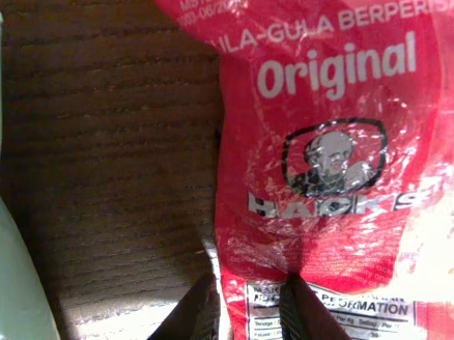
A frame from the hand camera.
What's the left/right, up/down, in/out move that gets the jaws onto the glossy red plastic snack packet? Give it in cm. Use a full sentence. For the jaws to reach the glossy red plastic snack packet, they need to travel 3.1 cm to the right, 5.8 cm up and 0.5 cm back.
